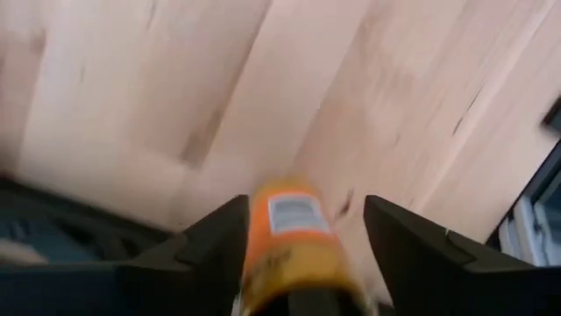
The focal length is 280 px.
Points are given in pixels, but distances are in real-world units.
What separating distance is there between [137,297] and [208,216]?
0.05 meters

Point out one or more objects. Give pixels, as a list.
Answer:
- orange bottle (294,241)

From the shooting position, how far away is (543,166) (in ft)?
0.61

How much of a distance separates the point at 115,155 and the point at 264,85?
9.3 cm

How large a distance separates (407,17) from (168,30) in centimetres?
12.5

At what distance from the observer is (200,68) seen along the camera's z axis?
0.490 ft

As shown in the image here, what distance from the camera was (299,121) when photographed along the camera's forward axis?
0.16 meters

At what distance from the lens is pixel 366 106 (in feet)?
0.54

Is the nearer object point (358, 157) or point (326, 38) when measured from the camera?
point (326, 38)

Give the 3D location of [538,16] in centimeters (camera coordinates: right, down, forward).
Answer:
(14.3, -8.1, 15.7)

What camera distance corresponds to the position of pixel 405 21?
151 millimetres

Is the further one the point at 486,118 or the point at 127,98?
the point at 486,118

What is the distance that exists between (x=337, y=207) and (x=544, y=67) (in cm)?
14.9

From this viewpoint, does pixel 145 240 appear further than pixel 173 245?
Yes

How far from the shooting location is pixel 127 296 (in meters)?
0.04

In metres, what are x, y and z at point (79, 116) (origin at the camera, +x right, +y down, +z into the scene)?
(-0.109, -0.024, 0.151)

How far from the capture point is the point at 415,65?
159 millimetres

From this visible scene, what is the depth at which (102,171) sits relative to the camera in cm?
16.2
